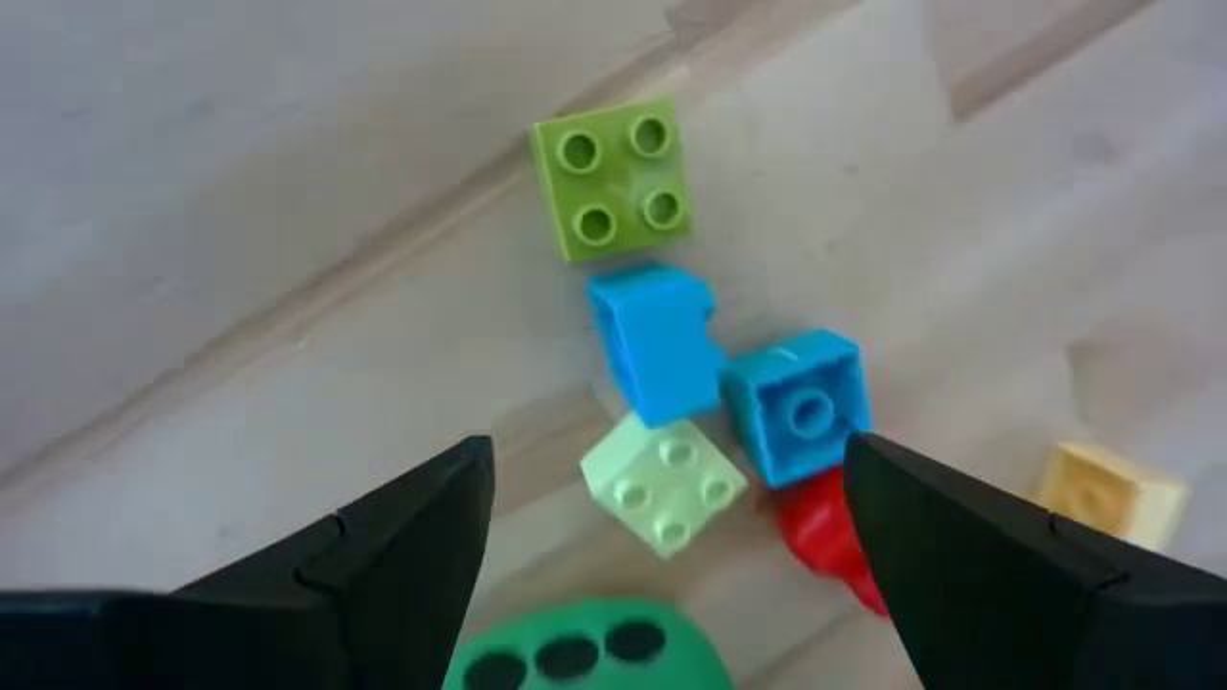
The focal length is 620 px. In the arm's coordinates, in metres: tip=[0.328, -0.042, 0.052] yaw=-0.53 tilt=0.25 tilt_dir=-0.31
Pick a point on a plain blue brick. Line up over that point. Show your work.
Plain blue brick: at (650, 340)
Spot straight below the gripper: (625, 388)
Offset right in the picture ≈ 0.006 m
Offset up in the picture ≈ 0.012 m
Picture right, in the arm's axes = (cos(yaw), sin(yaw)) = (cos(-0.53), sin(-0.53)) = (0.863, -0.506)
Picture up, in the arm's axes = (-sin(yaw), cos(yaw)) = (0.506, 0.863)
Move = offset right × picture right + offset up × picture up = 0.006 × (0.863, -0.506) + 0.012 × (0.506, 0.863) = (0.011, 0.007) m
New position = tip + move = (0.328, -0.042) + (0.011, 0.007) = (0.339, -0.035) m
Distance to move = √(0.011² + 0.007²) = 0.013 m
Already lined up (within 0.02 m)? 0.013 < 0.02, so yes
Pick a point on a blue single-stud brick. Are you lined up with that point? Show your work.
Blue single-stud brick: at (800, 405)
Spot straight below the gripper: (625, 388)
Offset right in the picture ≈ 0.053 m
Offset up in the picture ≈ -0.014 m
Picture right, in the arm's axes = (cos(yaw), sin(yaw)) = (cos(-0.53), sin(-0.53)) = (0.863, -0.506)
Picture up, in the arm's axes = (-sin(yaw), cos(yaw)) = (0.506, 0.863)
Move = offset right × picture right + offset up × picture up = 0.053 × (0.863, -0.506) + (-0.014) × (0.506, 0.863) = (0.039, -0.039) m
New position = tip + move = (0.328, -0.042) + (0.039, -0.039) = (0.367, -0.081) m
Distance to move = √(0.039² + (-0.039)²) = 0.055 m
Lined up (within 0.02 m)? 0.055 ≥ 0.02, so no
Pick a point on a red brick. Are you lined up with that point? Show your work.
Red brick: at (829, 531)
Spot straight below the gripper: (625, 388)
Offset right in the picture ≈ 0.061 m
Offset up in the picture ≈ -0.050 m
Picture right, in the arm's axes = (cos(yaw), sin(yaw)) = (cos(-0.53), sin(-0.53)) = (0.863, -0.506)
Picture up, in the arm's axes = (-sin(yaw), cos(yaw)) = (0.506, 0.863)
Move = offset right × picture right + offset up × picture up = 0.061 × (0.863, -0.506) + (-0.050) × (0.506, 0.863) = (0.027, -0.074) m
New position = tip + move = (0.328, -0.042) + (0.027, -0.074) = (0.355, -0.116) m
Distance to move = √(0.027² + (-0.074)²) = 0.079 m
Lined up (within 0.02 m)? 0.079 ≥ 0.02, so no
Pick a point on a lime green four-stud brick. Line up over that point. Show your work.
Lime green four-stud brick: at (610, 177)
Spot straight below the gripper: (625, 388)
Offset right in the picture ≈ -0.001 m
Offset up in the picture ≈ 0.047 m
Picture right, in the arm's axes = (cos(yaw), sin(yaw)) = (cos(-0.53), sin(-0.53)) = (0.863, -0.506)
Picture up, in the arm's axes = (-sin(yaw), cos(yaw)) = (0.506, 0.863)
Move = offset right × picture right + offset up × picture up = -0.001 × (0.863, -0.506) + 0.047 × (0.506, 0.863) = (0.023, 0.041) m
New position = tip + move = (0.328, -0.042) + (0.023, 0.041) = (0.351, -0.001) m
Distance to move = √(0.023² + 0.041²) = 0.047 m
Already lined up (within 0.02 m)? 0.047 ≥ 0.02, so no
